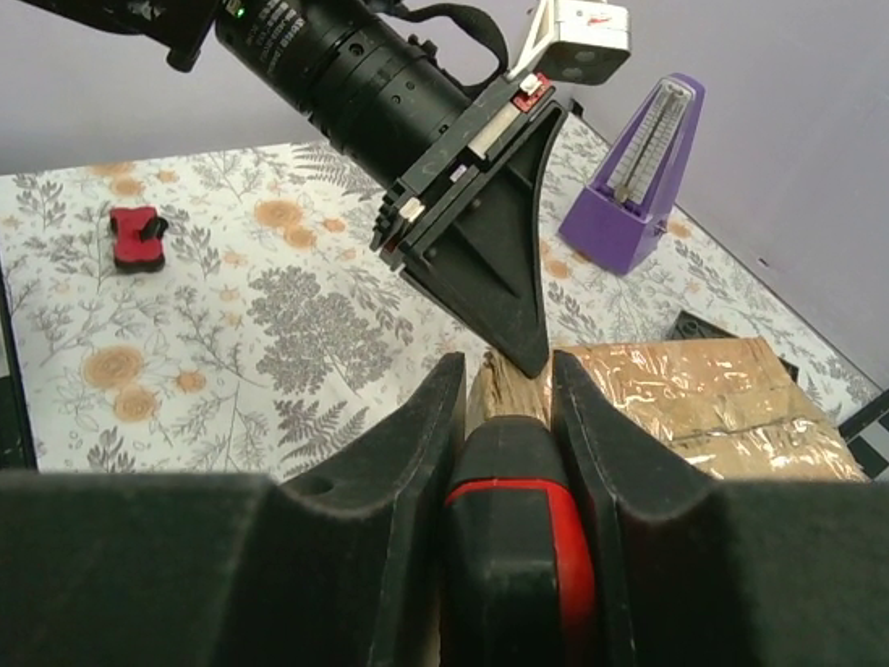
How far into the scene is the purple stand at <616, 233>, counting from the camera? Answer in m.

0.68m

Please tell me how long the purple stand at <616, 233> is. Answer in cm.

21cm

